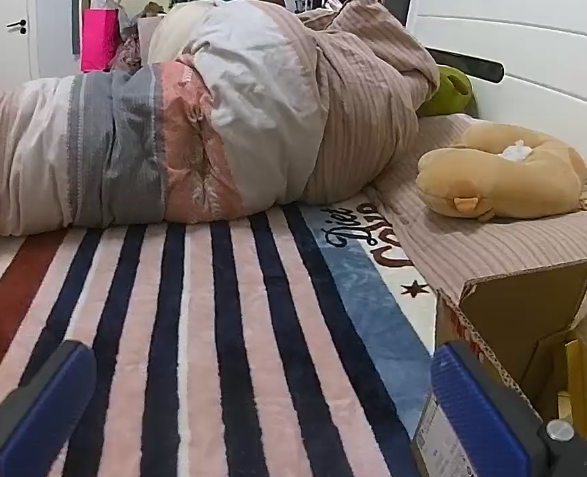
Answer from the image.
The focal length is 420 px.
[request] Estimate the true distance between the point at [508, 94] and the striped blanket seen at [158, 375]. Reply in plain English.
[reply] Looks like 981 mm.
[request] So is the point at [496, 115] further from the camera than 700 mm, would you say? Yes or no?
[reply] yes
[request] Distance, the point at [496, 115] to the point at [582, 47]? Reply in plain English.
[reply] The distance is about 326 mm.
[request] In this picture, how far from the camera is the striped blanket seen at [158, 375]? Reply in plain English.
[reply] Roughly 378 mm.
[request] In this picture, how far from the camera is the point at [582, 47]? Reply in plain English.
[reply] Estimated at 641 mm.
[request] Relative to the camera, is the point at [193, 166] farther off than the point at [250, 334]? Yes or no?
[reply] yes
